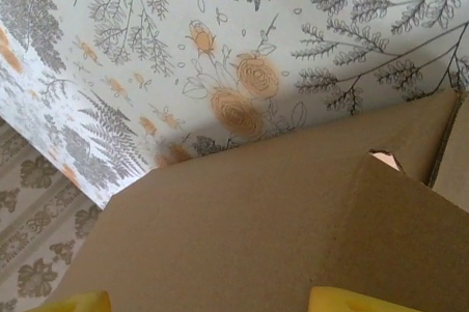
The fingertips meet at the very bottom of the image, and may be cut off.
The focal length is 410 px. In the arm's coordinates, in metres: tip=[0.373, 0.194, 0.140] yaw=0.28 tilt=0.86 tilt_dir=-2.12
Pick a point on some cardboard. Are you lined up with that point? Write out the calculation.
Cardboard: pixel (208, 254)
Going straight down, the gripper lands at: (427, 30)
Gap right in the image ≈ -0.025 m
Gap up in the image ≈ -0.068 m
Image right, in the arm's axes = (cos(yaw), sin(yaw)) = (cos(0.28), sin(0.28)) = (0.961, 0.276)
Image up, in the arm's axes = (-sin(yaw), cos(yaw)) = (-0.276, 0.961)
Move = gap right × image right + gap up × image up = -0.025 × (0.961, 0.276) + (-0.068) × (-0.276, 0.961) = (-0.005, -0.072) m
New position = tip + move = (0.373, 0.194) + (-0.005, -0.072) = (0.368, 0.122) m
Distance to move = √((-0.005)² + (-0.072)²) = 0.072 m
Lined up (within 0.02 m)? 0.072 ≥ 0.02, so no
